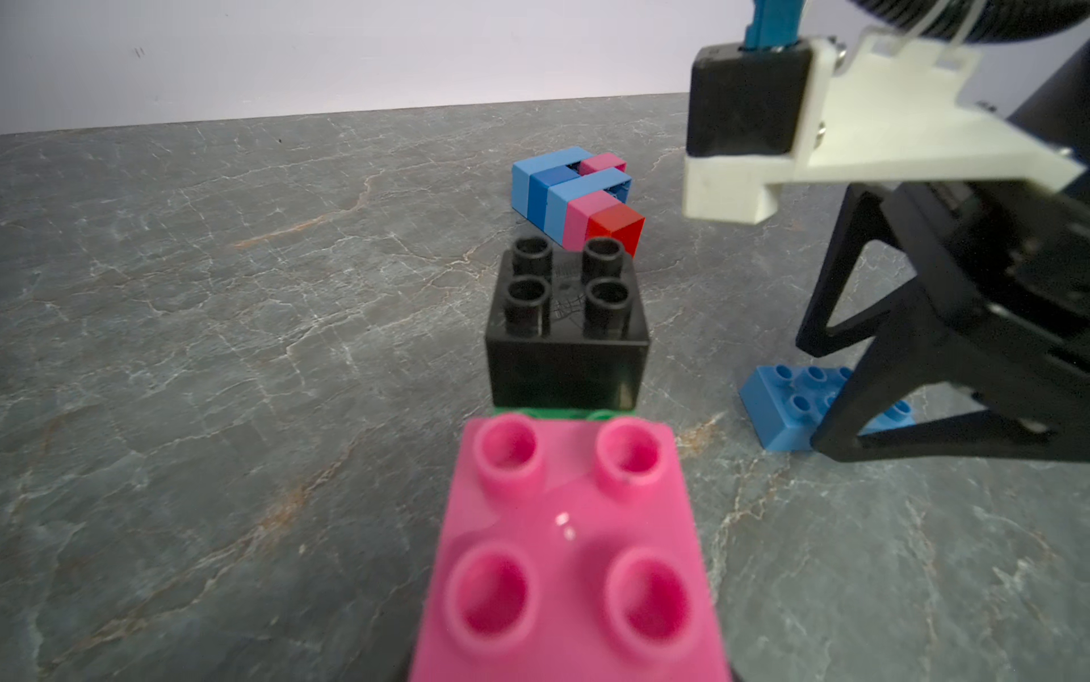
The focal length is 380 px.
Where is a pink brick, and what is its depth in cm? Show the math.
Location: (599, 200)
Edge pixels: (562, 241), (604, 191)
Apparent size = √((604 - 562)² + (241 - 191)²) = 65 px
Real size ≈ 4.0 cm
Depth = focal length · real size / apparent size = 380 · 4.0 / 65 = 23.4 cm
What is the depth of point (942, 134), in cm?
9.5
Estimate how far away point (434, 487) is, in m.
0.148
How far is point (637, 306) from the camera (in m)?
0.094
